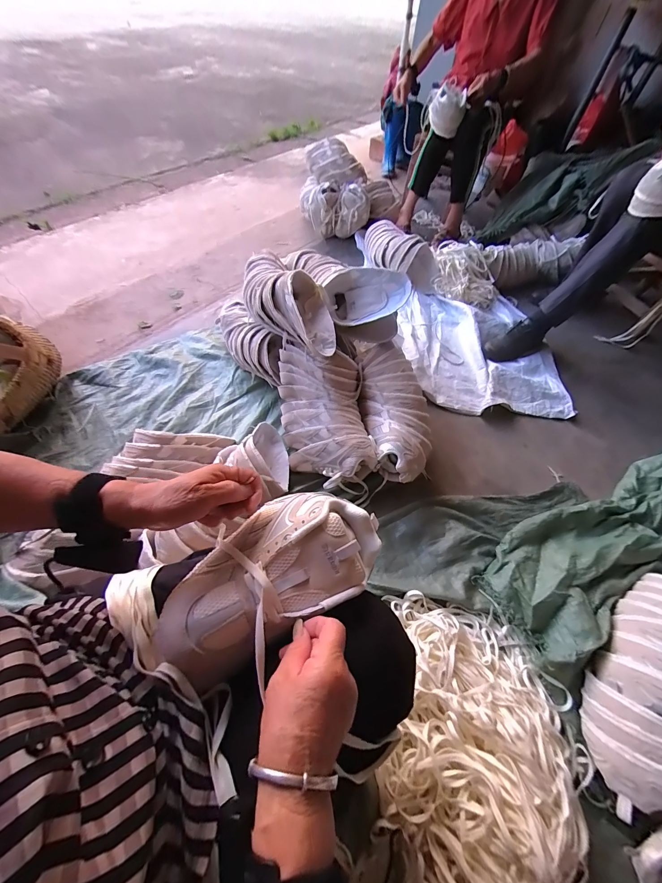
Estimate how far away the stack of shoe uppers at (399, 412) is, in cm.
86.2
